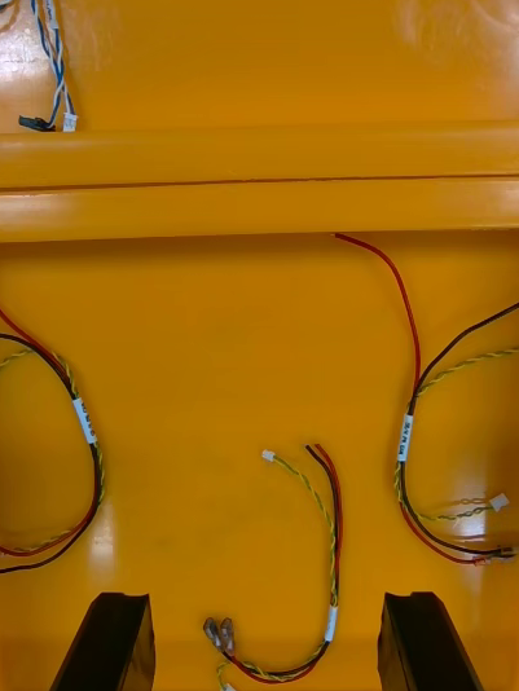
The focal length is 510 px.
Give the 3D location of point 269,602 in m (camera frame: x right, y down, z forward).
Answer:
(0.006, 0.142, 0.277)

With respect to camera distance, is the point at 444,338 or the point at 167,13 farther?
the point at 444,338

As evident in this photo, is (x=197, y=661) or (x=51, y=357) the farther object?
(x=197, y=661)

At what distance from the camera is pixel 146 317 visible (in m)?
0.233

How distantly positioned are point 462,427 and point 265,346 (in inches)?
4.12

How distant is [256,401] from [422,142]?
0.136 m

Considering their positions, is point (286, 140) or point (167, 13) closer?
point (286, 140)

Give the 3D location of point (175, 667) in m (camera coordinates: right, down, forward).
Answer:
(-0.049, 0.189, 0.293)

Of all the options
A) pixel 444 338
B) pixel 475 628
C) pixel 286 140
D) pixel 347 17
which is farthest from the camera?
pixel 475 628

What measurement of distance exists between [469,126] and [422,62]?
0.228 ft

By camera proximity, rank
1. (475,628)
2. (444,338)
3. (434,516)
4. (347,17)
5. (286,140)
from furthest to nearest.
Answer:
1. (475,628)
2. (434,516)
3. (444,338)
4. (347,17)
5. (286,140)

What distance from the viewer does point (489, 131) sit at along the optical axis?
0.149 meters

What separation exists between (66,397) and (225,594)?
0.138 m

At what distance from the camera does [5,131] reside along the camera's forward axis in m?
0.211

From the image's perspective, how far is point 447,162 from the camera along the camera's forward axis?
5.98 inches

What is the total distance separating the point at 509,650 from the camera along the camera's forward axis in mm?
287

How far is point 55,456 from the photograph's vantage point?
0.254 metres

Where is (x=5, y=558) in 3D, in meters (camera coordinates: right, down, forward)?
(-0.137, 0.115, 0.271)

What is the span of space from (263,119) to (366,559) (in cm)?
22.2

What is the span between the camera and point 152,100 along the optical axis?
8.16 inches

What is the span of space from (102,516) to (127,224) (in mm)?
169

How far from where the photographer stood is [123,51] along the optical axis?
0.202 meters

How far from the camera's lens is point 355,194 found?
0.155 metres
